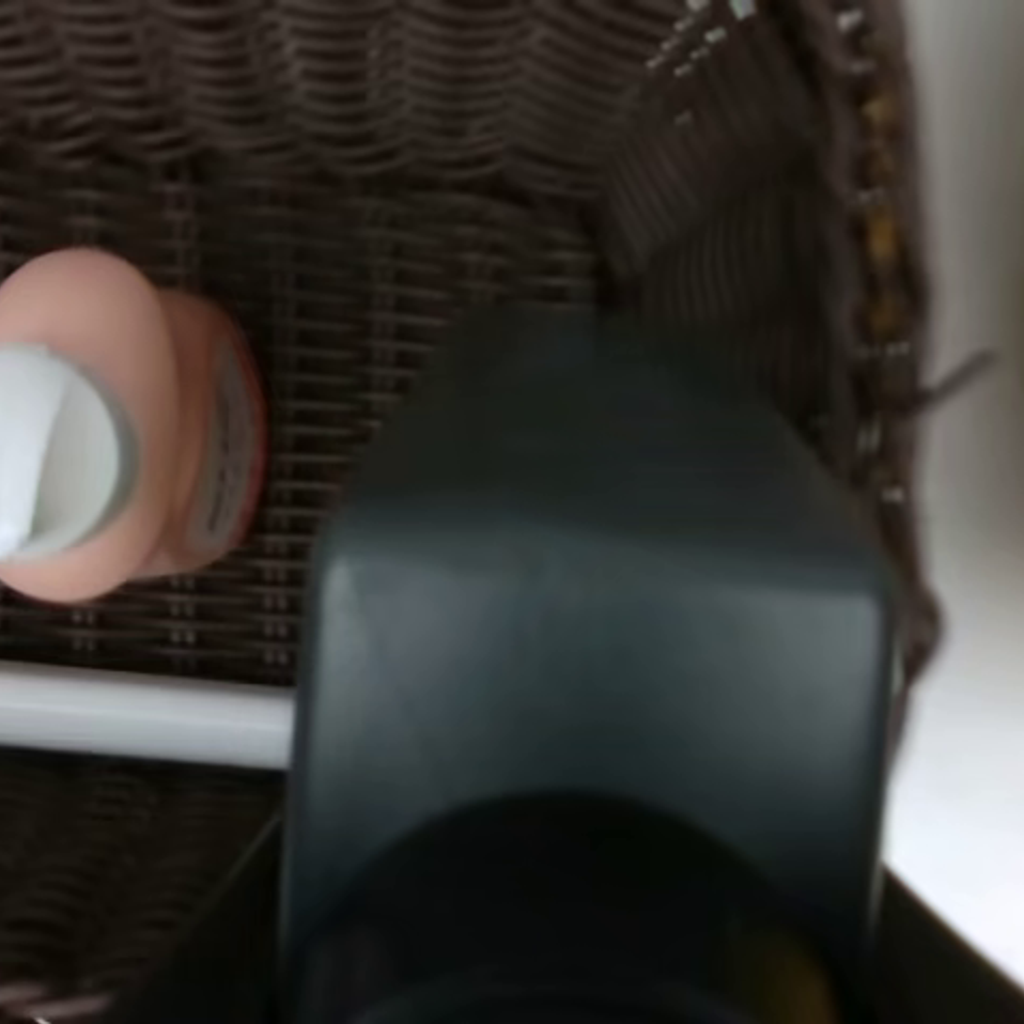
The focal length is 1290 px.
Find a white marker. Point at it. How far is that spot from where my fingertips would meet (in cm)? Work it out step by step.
Where the fingertips would meet: pixel (550, 836), depth ≈ 12.4 cm
White marker: pixel (56, 712), depth ≈ 26.0 cm
Forward = object depth − fingertip depth = 26.0 − 12.4 = 13.6 cm
Right of the fingertips ≈ -9.5 cm
Down from the fingertips ≈ 0.8 cm
Straight-line distance = √(forward² + right² + down²) = √(13.6² + (-9.5)² + 0.8²) = 16.6 cm
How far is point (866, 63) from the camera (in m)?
0.20
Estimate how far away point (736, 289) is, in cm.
23.3
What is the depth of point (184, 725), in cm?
26.0
